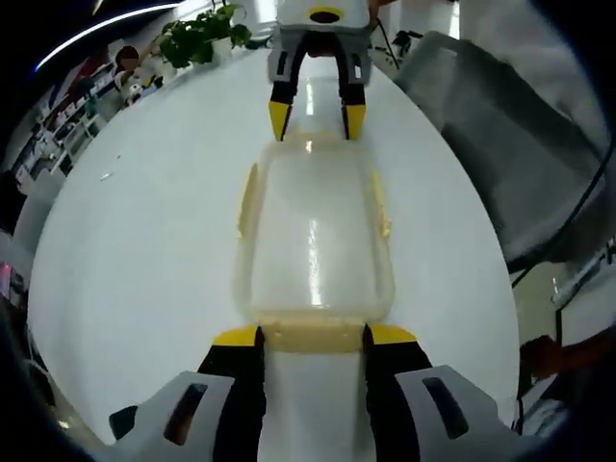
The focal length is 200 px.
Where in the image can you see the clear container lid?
[313, 236]

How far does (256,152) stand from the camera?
0.693 ft

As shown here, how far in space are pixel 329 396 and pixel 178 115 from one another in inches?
19.26

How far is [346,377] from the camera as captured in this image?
108 millimetres

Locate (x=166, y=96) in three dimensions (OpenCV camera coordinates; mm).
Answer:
(-464, -429, 412)

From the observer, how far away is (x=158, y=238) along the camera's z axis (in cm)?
16.1

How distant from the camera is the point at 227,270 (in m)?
0.15

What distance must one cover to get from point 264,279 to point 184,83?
76.5 cm

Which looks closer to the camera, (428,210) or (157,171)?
(428,210)

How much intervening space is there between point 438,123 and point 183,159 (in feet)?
1.33

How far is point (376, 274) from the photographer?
142 mm

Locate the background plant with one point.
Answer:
(197,38)

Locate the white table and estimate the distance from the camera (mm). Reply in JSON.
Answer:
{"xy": [144, 241], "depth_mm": 160}

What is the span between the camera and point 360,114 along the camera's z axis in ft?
0.60

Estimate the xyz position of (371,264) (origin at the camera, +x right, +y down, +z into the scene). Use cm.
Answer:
(4.3, 2.4, 14.6)

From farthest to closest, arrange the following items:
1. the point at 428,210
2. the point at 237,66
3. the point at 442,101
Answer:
the point at 237,66 > the point at 442,101 > the point at 428,210

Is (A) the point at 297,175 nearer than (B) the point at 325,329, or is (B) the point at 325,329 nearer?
(B) the point at 325,329

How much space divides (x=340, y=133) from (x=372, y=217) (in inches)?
4.86

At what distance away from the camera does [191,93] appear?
1.208 ft

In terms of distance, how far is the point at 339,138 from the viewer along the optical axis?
0.722ft
